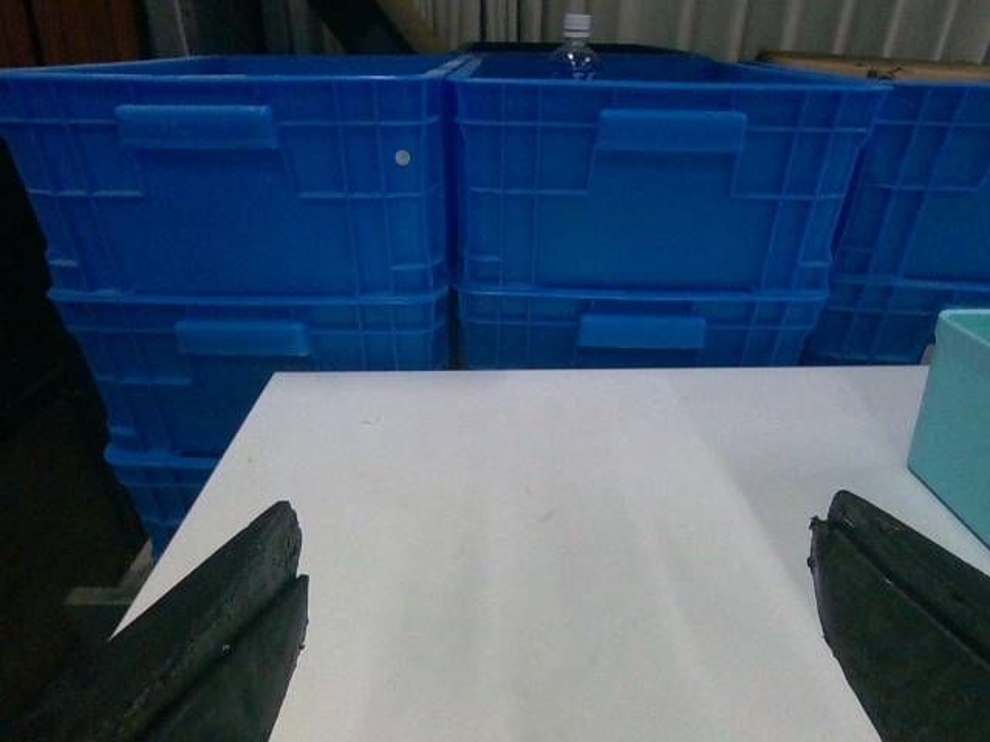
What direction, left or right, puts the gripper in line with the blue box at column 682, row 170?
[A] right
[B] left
A
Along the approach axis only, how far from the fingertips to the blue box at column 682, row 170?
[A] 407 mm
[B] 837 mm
A
